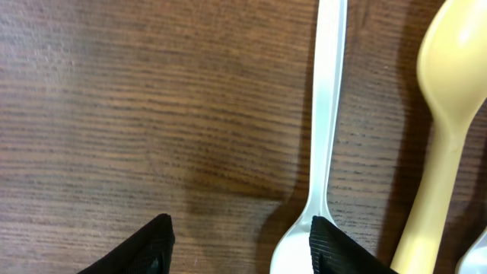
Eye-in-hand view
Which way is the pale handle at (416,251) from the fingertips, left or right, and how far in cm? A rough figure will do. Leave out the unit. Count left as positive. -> -8
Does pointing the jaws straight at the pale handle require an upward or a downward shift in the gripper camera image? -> down
